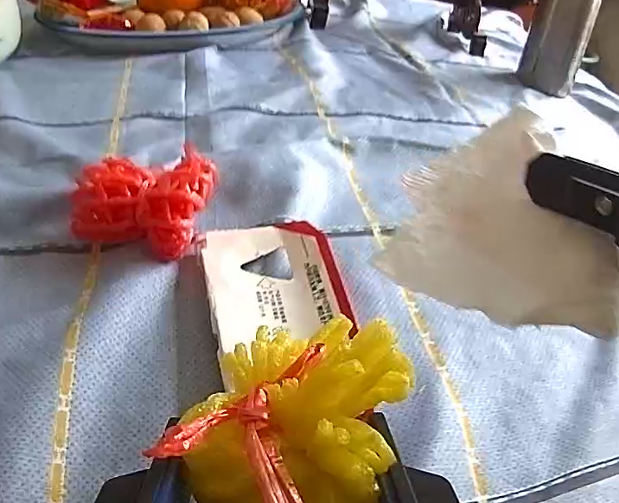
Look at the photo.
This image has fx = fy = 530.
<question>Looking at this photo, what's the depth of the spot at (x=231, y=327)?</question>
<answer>Approximately 20.7 cm.</answer>
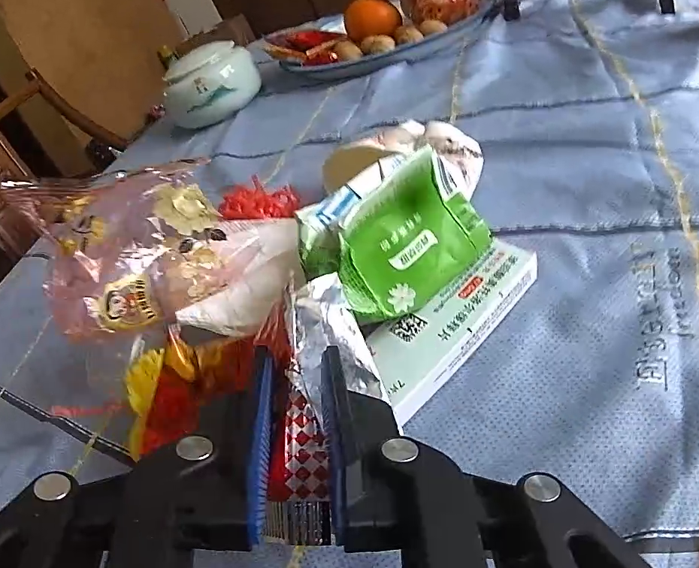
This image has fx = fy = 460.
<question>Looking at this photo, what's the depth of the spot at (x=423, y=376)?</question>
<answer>Approximately 18.2 cm.</answer>
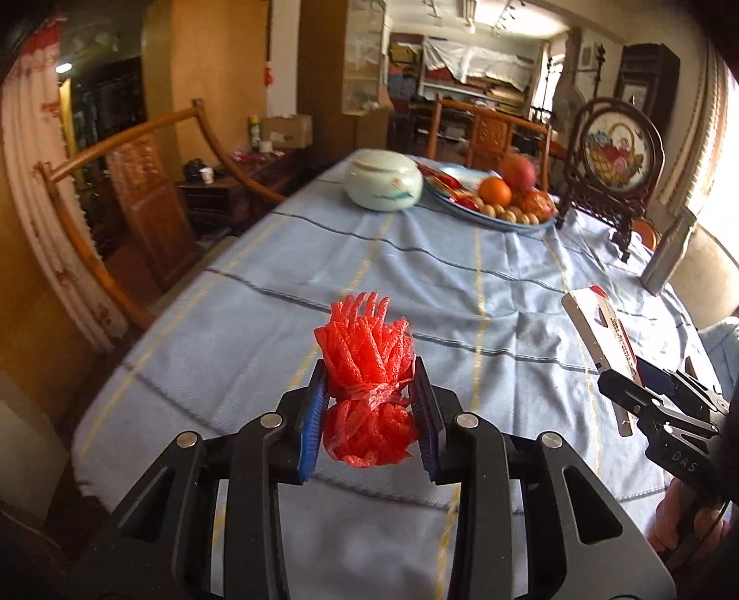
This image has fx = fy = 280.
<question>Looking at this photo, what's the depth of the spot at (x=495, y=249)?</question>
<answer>Approximately 42.1 cm.</answer>
